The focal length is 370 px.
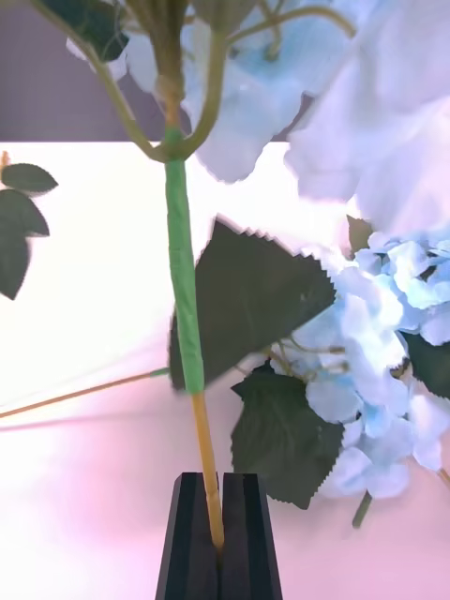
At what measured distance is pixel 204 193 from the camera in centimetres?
36.7

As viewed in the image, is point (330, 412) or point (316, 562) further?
point (316, 562)

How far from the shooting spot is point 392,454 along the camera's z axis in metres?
0.247

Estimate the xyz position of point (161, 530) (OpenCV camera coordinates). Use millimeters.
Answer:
(-44, 165, 261)

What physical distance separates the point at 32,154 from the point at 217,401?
0.285 metres

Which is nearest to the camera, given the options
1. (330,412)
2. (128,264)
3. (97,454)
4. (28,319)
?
(330,412)

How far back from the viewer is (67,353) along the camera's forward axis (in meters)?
0.289

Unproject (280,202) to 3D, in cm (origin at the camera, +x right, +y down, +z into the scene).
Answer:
(6.0, -10.1, 38.2)

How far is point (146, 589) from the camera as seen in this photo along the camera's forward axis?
247mm

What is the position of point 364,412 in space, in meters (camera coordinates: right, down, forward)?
(0.096, 0.076, 0.247)

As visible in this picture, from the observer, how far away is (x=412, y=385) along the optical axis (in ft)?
0.823

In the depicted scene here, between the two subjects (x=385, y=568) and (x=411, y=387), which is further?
(x=385, y=568)

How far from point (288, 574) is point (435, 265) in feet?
0.832

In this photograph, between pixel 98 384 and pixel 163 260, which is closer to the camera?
pixel 98 384

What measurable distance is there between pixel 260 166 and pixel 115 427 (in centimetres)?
29.2

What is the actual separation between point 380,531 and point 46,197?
40.1 cm

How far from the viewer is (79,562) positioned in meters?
0.245

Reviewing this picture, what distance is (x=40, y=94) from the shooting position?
1.238ft

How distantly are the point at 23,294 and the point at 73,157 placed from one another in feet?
0.473

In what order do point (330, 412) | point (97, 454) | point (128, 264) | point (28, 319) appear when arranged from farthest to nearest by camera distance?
point (128, 264) → point (28, 319) → point (97, 454) → point (330, 412)

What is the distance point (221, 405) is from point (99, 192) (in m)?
0.224

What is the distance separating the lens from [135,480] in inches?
10.56

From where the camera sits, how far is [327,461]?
23.8cm
